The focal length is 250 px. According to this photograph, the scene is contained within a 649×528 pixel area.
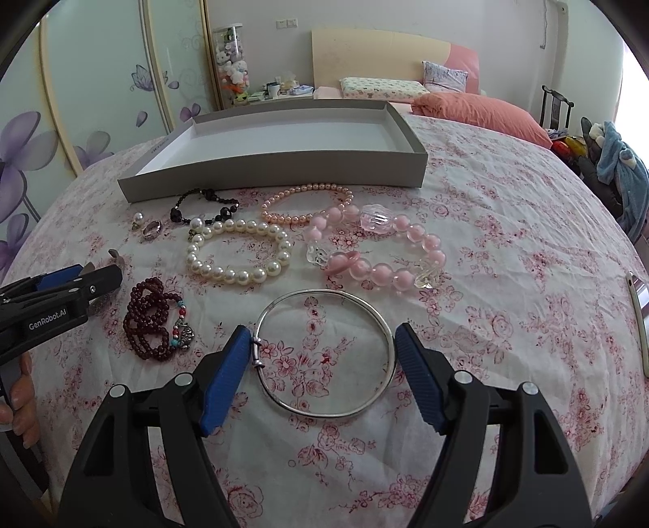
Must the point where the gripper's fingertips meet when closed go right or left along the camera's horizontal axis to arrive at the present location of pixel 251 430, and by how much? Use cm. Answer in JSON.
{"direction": "left", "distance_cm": 3.4}

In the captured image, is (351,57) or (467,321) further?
(351,57)

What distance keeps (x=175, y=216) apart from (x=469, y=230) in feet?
0.81

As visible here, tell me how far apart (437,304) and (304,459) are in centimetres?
10.7

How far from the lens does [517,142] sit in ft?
1.11

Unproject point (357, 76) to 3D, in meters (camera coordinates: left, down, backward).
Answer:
(-0.279, -1.542, -1.627)

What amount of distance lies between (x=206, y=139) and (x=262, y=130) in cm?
9.3

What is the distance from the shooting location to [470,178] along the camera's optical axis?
8.80 inches

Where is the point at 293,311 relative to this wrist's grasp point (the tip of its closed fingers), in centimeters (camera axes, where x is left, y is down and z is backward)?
(1.8, -1.0, -0.5)

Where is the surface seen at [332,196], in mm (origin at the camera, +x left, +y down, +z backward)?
(-7, -55, -202)

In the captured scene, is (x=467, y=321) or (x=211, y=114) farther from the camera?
(x=211, y=114)

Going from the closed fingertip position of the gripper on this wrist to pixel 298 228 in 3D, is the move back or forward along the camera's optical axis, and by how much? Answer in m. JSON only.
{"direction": "forward", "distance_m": 0.047}

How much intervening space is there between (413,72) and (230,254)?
7.429 feet

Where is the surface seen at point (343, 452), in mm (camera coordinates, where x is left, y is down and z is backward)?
(-8, 82, -86)

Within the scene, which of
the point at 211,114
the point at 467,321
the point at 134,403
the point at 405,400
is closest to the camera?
the point at 134,403

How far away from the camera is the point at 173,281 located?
151 mm

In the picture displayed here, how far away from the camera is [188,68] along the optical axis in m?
1.22

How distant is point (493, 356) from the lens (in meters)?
0.11

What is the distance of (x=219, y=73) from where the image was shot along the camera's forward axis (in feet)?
4.79

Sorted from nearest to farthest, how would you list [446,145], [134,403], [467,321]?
1. [134,403]
2. [467,321]
3. [446,145]

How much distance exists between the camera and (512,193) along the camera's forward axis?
0.21 m

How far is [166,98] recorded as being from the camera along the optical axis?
1.08 m

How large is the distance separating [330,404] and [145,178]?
0.26m

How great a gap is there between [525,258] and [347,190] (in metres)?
0.16

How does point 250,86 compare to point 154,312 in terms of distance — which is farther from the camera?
point 250,86

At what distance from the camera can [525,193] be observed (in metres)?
0.21

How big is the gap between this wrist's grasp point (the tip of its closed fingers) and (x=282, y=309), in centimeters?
2.7
